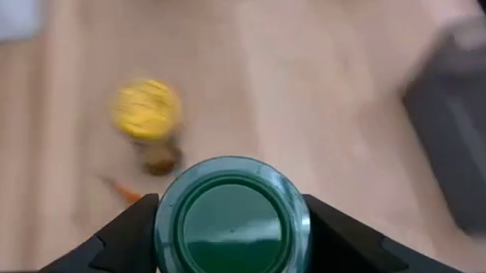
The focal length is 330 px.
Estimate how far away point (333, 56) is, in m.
0.377
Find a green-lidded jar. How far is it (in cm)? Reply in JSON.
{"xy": [232, 218], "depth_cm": 8.3}
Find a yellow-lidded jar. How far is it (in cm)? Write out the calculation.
Pixel: (148, 108)
Opposite edges: (118, 127), (178, 127)
Size in the image = 178 - 118 = 60 px
Physical size: about 4.4 cm
Distance from the camera = focal length * physical size / size in the image = 330 * 4.4 / 60 = 24.2 cm
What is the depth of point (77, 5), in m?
0.419
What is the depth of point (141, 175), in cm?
33.6
